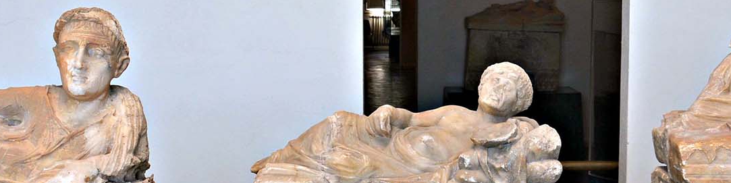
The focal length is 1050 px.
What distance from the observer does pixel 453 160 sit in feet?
12.0

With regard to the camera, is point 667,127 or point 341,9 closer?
point 667,127

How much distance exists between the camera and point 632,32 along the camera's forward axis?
525 centimetres

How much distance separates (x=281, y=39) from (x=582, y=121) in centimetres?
166

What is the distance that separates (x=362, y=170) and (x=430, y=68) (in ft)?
6.18

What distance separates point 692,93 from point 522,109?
6.04 feet

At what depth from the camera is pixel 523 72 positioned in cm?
378

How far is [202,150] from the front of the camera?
17.9 feet

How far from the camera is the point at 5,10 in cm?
539

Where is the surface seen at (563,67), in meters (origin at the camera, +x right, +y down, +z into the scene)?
(1.05, -0.13, 5.48)

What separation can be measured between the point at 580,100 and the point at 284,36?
1.60 metres

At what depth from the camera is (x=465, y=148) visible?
375 cm

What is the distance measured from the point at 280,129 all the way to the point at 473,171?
206 centimetres

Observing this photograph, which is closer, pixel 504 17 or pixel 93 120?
pixel 93 120

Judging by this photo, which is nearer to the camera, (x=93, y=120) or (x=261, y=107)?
(x=93, y=120)

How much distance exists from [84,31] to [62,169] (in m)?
0.45

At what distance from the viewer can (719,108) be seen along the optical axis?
3.71 m

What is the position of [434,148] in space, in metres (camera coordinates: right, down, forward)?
(0.25, 0.20, 3.74)

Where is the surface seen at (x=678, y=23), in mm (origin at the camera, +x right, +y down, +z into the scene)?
(1592, -348, 5234)

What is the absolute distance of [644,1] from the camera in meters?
5.22

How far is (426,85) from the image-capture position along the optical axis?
552cm
